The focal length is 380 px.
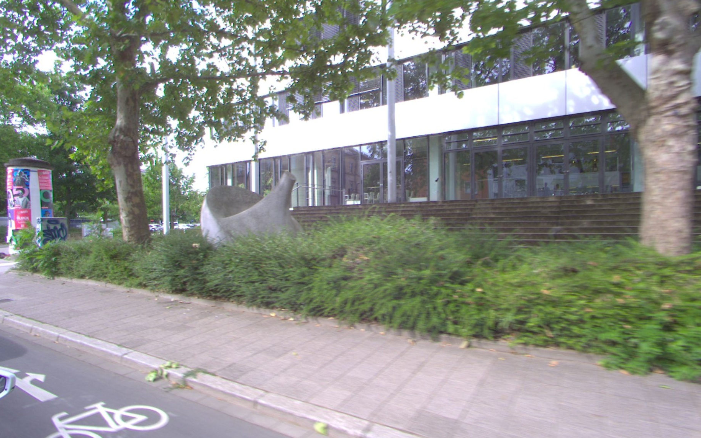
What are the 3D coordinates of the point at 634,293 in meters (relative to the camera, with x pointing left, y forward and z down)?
(-2.78, 3.68, 0.70)

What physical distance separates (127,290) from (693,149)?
9343 millimetres

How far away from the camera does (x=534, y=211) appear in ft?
35.9

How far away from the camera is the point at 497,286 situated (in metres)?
4.34

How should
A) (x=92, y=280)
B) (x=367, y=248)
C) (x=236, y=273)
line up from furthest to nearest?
(x=92, y=280) → (x=236, y=273) → (x=367, y=248)

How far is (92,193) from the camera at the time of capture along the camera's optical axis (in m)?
38.4

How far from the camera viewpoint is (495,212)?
1153 centimetres

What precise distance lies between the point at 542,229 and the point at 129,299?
32.1ft

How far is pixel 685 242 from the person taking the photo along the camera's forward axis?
368 cm

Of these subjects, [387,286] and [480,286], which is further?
[387,286]

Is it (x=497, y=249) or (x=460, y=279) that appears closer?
(x=460, y=279)

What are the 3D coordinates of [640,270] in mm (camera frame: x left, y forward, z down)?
(-3052, 3966, 521)

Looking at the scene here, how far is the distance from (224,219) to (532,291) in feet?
18.5

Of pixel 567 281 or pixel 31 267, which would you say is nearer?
pixel 567 281

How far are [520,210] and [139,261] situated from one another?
10.2m

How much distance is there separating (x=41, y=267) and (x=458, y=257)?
1153 cm

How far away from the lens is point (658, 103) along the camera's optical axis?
3714mm

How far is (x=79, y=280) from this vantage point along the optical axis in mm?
9177

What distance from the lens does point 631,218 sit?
9451 mm

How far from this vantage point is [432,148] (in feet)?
61.8

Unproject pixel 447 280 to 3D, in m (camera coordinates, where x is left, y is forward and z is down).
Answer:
(-1.16, 4.50, 0.71)

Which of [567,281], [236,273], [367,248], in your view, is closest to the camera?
[567,281]

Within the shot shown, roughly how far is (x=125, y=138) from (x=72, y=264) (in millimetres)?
3463
